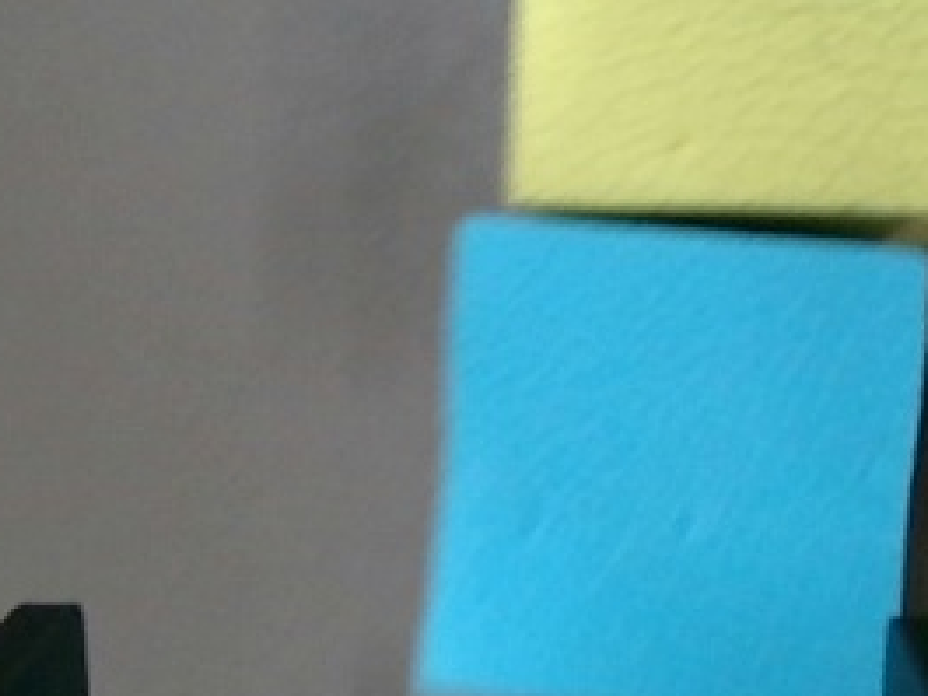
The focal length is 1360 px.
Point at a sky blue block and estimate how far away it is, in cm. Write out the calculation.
Location: (684, 407)
Endpoints: (447, 465), (907, 507)
Apparent span = √((907 − 447)² + (507 − 465)²) = 462 px
Real span ≈ 5.5 cm
Distance from the camera = focal length × real span ÷ apparent span = 1360 × 5.5 ÷ 462 = 16.2 cm
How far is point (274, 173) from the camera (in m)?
0.242
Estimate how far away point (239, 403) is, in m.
0.237
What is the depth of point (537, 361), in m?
0.168
